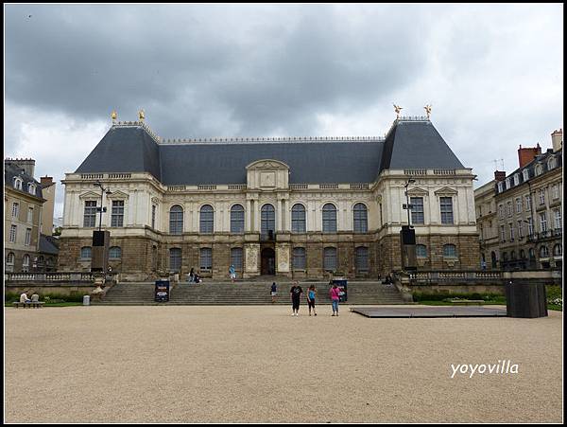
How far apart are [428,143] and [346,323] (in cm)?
3362

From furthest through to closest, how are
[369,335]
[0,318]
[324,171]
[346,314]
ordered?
[324,171]
[346,314]
[369,335]
[0,318]

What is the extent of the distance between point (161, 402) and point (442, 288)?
87.7ft

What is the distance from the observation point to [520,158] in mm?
51812

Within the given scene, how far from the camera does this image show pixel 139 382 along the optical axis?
7098 millimetres

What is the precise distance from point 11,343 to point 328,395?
344 inches

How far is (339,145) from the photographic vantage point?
50.1 meters

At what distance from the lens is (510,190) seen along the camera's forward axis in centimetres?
5084

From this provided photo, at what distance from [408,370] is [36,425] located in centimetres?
564

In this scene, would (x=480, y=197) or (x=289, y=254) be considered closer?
(x=289, y=254)

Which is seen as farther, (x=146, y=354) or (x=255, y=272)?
(x=255, y=272)

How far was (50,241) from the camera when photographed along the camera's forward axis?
5434 cm

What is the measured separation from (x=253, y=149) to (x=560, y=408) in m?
46.1

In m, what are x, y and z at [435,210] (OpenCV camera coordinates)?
(13.93, -0.26, 41.72)

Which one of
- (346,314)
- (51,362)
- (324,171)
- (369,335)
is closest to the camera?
(51,362)

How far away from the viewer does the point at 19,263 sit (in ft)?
145

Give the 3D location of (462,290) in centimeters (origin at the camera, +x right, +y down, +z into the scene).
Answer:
(1171, 501, 2970)

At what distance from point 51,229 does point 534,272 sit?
2134 inches

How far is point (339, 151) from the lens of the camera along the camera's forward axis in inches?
1959

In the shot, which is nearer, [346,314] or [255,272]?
[346,314]

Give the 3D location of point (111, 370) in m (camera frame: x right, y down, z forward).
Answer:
(-3.01, 2.73, 7.92)

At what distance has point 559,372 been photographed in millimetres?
7566

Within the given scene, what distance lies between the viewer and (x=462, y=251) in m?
40.8
